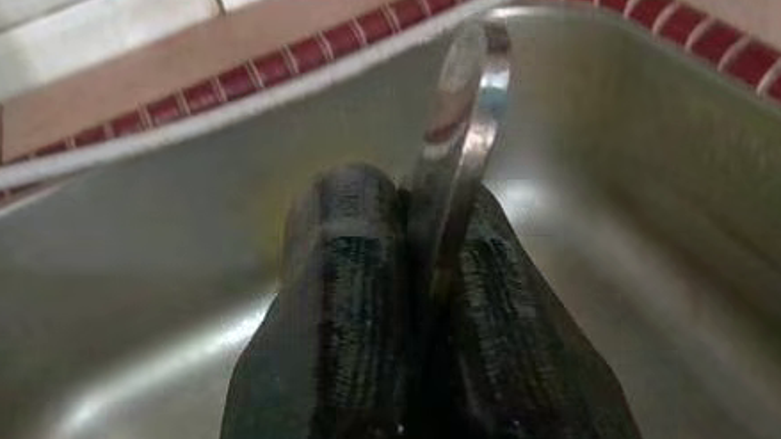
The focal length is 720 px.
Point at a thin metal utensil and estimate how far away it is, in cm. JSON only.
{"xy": [488, 70], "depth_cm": 6.5}
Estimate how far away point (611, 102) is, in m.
0.35
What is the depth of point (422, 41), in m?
0.36
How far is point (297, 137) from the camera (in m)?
0.36
